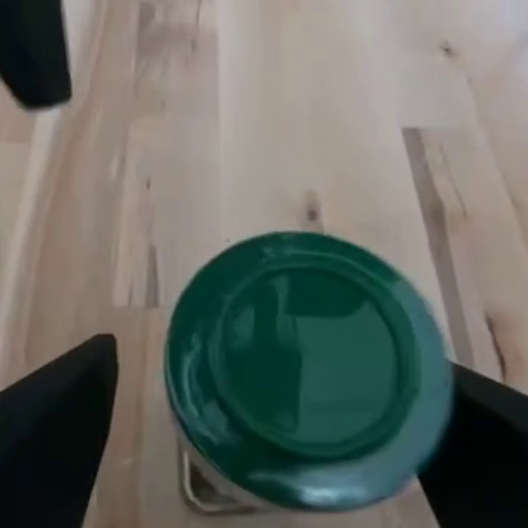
How wide is the green-lidded jar where the fingers would close on it? Answer in centimetres. Tell me briefly.
Answer:
Probably around 4.3 cm.
Give me the depth of the green-lidded jar. Answer in centimetres. Answer in a sentence.
Answer:
It's about 7.3 cm away.
